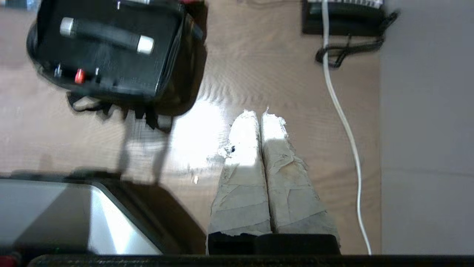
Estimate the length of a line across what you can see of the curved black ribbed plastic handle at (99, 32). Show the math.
Physical size ≈ 20.2 cm
Edge pixels: (60, 24), (153, 45)
Size in pixels = sqrt((153 - 60)^2 + (45 - 24)^2) = 95 px
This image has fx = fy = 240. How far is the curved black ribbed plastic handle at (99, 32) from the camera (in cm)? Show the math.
Depth = focal length * physical size / size in pixels = 240 * 20.2 / 95 = 51.0 cm
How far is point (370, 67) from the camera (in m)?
0.656
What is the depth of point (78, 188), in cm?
36.9
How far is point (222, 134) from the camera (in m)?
0.639
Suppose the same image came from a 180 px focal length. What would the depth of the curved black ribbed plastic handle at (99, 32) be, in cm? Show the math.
Depth = focal length * physical size / size in pixels = 180 * 20.2 / 95 = 38.3 cm
